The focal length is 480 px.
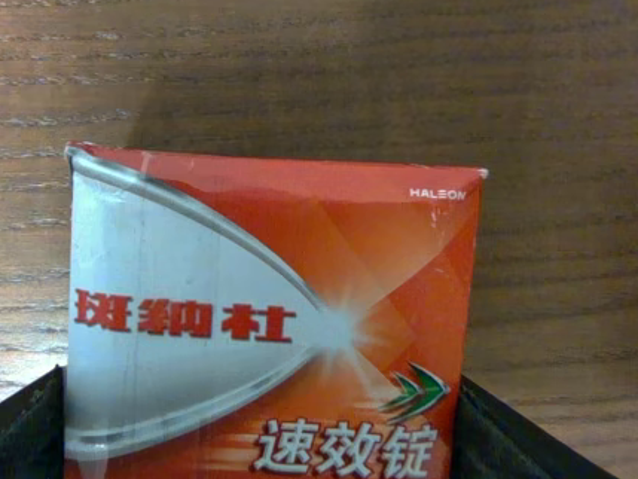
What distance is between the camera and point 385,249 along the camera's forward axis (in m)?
0.08

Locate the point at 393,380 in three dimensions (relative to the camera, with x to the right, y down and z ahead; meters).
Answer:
(0.012, 0.023, 0.081)

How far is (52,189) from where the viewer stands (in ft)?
0.34

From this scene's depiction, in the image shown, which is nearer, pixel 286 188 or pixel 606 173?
pixel 286 188

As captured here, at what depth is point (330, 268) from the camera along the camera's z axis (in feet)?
0.26

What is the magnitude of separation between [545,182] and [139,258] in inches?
3.72

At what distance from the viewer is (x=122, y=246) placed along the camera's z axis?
0.07 meters

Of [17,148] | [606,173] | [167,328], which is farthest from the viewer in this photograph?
[606,173]

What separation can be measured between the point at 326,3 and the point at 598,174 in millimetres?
75

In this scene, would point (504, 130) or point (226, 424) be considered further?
point (504, 130)

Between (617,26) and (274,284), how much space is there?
102mm

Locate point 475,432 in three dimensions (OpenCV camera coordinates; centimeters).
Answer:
(2.5, 3.1, 8.2)

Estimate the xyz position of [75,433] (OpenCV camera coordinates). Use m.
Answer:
(-0.040, 0.032, 0.075)

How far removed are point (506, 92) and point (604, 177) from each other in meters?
0.03

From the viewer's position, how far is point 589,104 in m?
0.12

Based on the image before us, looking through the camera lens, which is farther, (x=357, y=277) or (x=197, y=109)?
(x=197, y=109)

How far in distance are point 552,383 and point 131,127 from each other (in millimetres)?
118

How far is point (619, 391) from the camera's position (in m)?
0.13

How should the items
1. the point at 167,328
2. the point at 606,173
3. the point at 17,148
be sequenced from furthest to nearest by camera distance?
the point at 606,173 → the point at 17,148 → the point at 167,328

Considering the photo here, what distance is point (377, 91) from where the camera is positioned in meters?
0.11

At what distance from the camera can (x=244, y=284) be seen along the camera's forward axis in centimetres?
7.6

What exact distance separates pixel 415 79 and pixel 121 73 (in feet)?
0.22

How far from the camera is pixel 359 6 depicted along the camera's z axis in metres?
0.11
